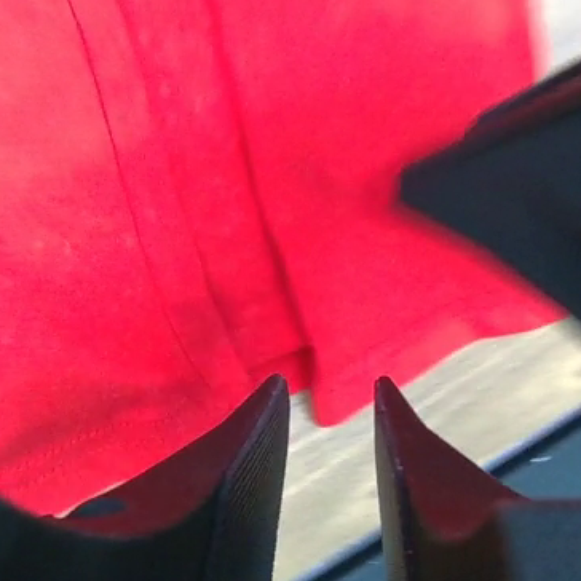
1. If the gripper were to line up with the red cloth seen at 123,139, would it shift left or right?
Left, I think.
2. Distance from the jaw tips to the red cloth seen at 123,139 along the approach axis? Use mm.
That'd be 62 mm.
